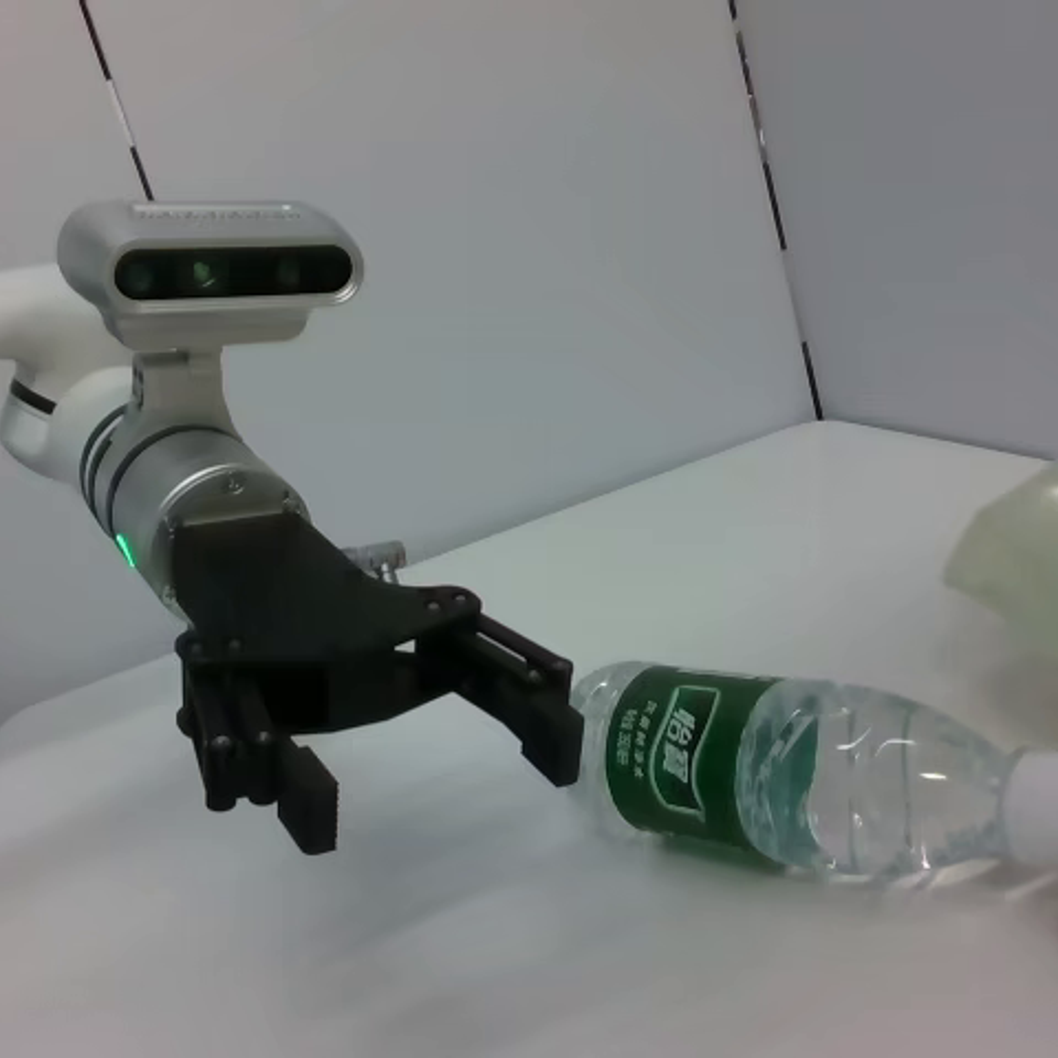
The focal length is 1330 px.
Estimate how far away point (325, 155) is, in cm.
84.0
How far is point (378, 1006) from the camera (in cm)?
43.6
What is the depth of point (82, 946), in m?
0.532
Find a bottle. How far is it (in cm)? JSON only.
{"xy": [805, 772], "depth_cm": 41.3}
